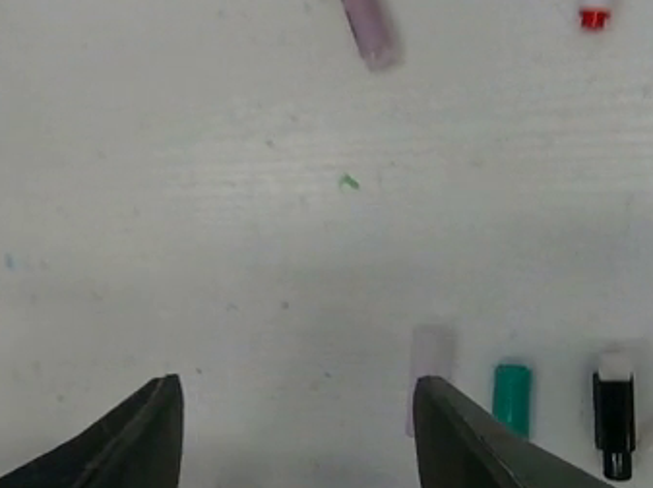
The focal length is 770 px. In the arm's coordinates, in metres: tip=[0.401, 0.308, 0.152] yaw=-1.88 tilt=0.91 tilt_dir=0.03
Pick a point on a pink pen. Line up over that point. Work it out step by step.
Pink pen: at (369, 20)
Going straight down, the gripper lands at: (444, 317)
Offset right in the picture: about -0.024 m
Offset up in the picture: about 0.102 m
Picture right, in the arm's axes = (cos(yaw), sin(yaw)) = (cos(-1.88), sin(-1.88)) = (-0.304, -0.953)
Picture up, in the arm's axes = (-sin(yaw), cos(yaw)) = (0.953, -0.304)
Move = offset right * picture right + offset up * picture up = -0.024 * (-0.304, -0.953) + 0.102 * (0.953, -0.304) = (0.105, -0.008) m
Target = tip + move = (0.401, 0.308) + (0.105, -0.008) = (0.506, 0.300) m
Distance to move = sqrt(0.105^2 + (-0.008)^2) = 0.105 m
Lined up already (within 0.02 m)? 0.105 >= 0.02, so no
